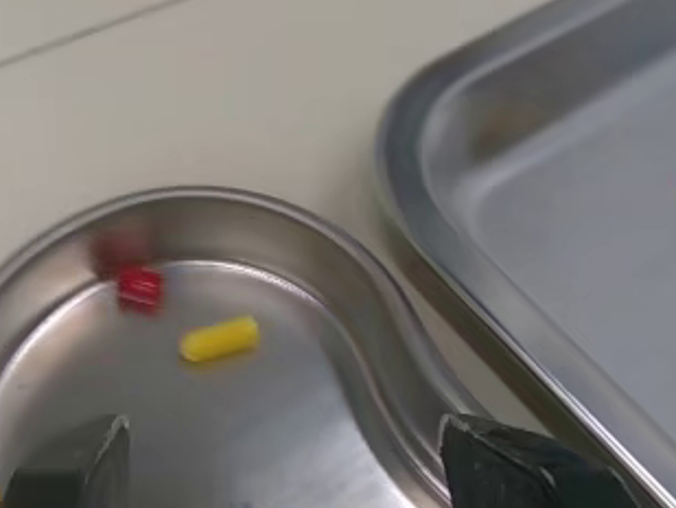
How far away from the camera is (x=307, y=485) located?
196 mm

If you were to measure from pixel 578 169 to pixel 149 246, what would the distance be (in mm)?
129

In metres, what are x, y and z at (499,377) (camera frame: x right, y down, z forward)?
(0.037, 0.029, 0.203)

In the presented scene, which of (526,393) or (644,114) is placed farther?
(644,114)

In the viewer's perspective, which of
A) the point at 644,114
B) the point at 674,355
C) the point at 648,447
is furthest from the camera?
the point at 644,114

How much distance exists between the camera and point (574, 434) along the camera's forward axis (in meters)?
0.188

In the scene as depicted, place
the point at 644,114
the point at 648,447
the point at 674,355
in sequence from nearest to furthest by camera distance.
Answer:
the point at 648,447 < the point at 674,355 < the point at 644,114

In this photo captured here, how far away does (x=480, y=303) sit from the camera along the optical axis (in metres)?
0.199

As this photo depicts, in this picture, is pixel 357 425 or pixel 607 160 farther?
pixel 607 160

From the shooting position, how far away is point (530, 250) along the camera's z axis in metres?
0.245

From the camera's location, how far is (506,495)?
8.6 cm

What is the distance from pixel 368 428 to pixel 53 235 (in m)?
0.091

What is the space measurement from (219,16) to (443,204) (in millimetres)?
122

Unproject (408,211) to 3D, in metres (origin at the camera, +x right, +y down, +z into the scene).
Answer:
(0.016, -0.010, 0.212)

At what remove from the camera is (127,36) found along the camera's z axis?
28.9 cm

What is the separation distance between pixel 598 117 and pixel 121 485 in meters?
0.219

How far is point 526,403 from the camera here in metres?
0.199

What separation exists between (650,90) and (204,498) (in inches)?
7.54

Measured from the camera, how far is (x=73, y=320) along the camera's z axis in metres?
0.212

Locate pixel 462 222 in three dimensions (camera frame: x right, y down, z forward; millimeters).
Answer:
(33, -8, 246)

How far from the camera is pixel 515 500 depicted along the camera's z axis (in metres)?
0.084

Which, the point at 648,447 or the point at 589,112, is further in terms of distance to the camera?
the point at 589,112
